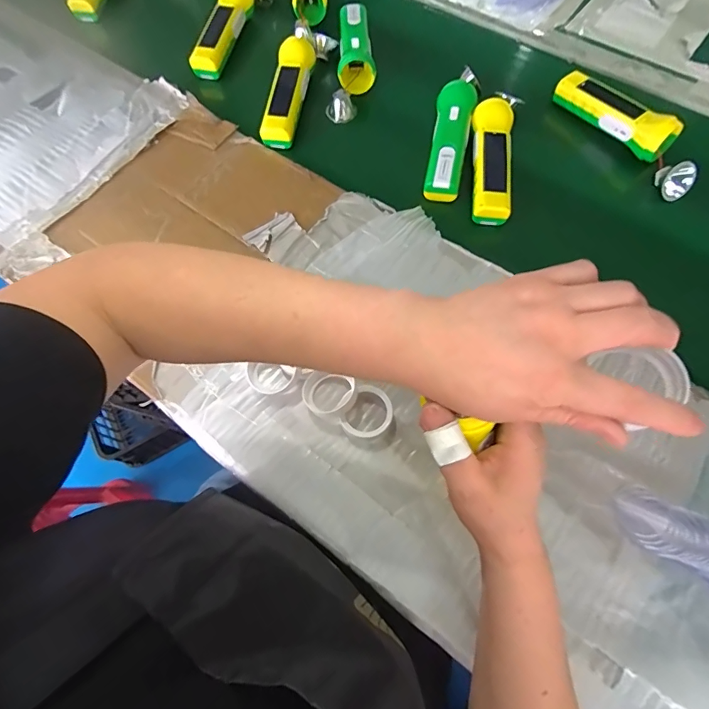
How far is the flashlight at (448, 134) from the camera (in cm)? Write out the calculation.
Edge pixels: (466, 66), (438, 202)
Physical span ≈ 18.2 cm
Span in the image = sqrt((466 - 438)^2 + (202 - 66)^2) = 139 px
Focal length ≈ 420 px
Distance from the camera = focal length * physical span / span in the image = 420 * 18.2 / 139 = 55.0 cm
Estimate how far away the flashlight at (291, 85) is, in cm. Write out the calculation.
Edge pixels: (301, 38), (274, 148)
Physical span ≈ 15.8 cm
Span in the image = sqrt((301 - 274)^2 + (148 - 38)^2) = 113 px
Distance from the camera = focal length * physical span / span in the image = 420 * 15.8 / 113 = 58.7 cm
